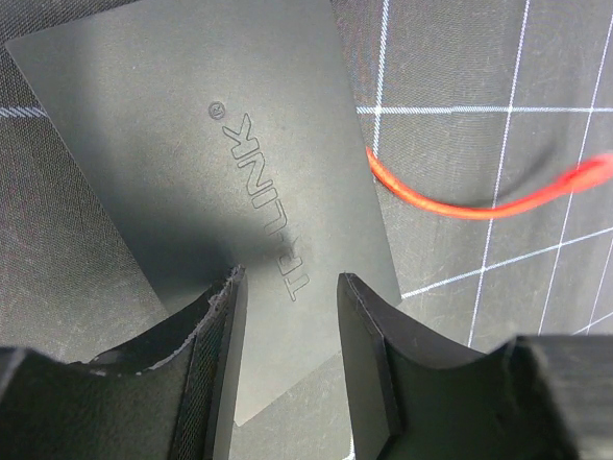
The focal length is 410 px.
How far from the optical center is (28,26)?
11.9cm

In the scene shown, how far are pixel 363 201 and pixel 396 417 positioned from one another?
0.118 m

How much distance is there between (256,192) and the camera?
14.9 cm

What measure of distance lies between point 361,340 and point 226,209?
70 millimetres

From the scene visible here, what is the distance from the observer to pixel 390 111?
20.3 centimetres

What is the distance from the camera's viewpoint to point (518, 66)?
0.247m

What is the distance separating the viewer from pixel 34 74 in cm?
10.7

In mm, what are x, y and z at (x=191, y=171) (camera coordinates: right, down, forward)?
(-38, -19, 134)

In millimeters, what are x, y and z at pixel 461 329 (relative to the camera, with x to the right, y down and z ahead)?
(111, 71, 294)

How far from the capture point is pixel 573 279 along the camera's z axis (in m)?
0.374

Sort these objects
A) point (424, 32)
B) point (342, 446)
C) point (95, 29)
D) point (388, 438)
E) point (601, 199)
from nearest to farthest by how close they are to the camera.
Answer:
point (388, 438) < point (95, 29) < point (424, 32) < point (342, 446) < point (601, 199)

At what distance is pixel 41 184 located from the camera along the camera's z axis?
0.132 meters

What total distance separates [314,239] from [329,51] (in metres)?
0.072

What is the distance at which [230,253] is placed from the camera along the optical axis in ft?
0.490

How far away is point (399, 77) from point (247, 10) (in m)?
0.096

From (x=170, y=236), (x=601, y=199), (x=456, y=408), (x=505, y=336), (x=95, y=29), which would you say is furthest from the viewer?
(x=601, y=199)

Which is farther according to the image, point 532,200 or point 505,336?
point 505,336

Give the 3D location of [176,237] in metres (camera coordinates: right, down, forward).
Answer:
(-0.044, 0.002, 0.137)

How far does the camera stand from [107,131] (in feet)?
0.388

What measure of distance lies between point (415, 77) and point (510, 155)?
10.4cm

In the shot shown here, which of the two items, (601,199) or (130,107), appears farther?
(601,199)

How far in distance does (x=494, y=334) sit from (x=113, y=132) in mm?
311

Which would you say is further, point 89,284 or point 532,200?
point 532,200
